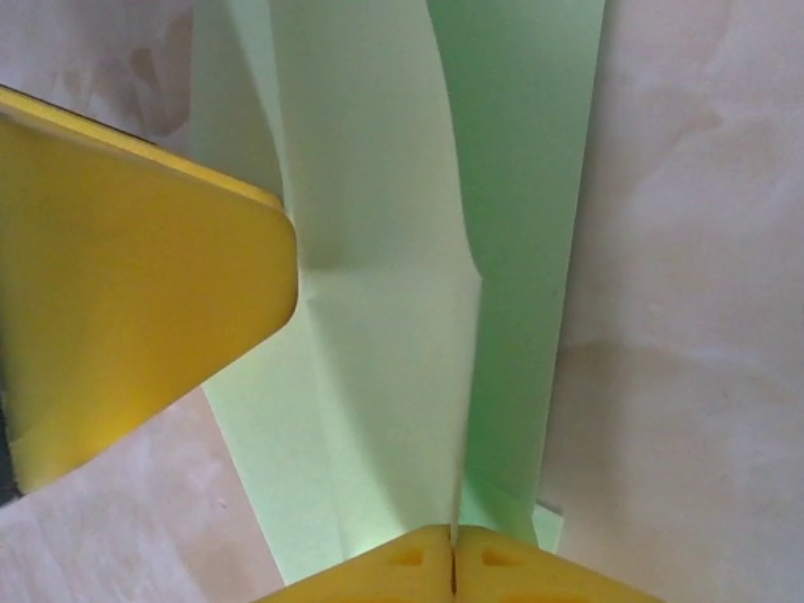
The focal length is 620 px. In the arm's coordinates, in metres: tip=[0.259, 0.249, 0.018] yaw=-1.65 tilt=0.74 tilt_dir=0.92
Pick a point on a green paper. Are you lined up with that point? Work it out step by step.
Green paper: pixel (514, 5)
Where the gripper would land, going straight down: (481, 539)
Offset right in the image ≈ 0.007 m
Offset up in the image ≈ 0.082 m
Image right, in the arm's axes = (cos(yaw), sin(yaw)) = (cos(-1.65), sin(-1.65)) = (-0.079, -0.997)
Image up, in the arm's axes = (-sin(yaw), cos(yaw)) = (0.997, -0.079)
Move = offset right * image right + offset up * image up = 0.007 * (-0.079, -0.997) + 0.082 * (0.997, -0.079) = (0.081, -0.013) m
Target = tip + move = (0.259, 0.249) + (0.081, -0.013) = (0.340, 0.236) m
Distance to move = sqrt(0.081^2 + (-0.013)^2) = 0.082 m
Lined up (within 0.02 m)? 0.082 >= 0.02, so no
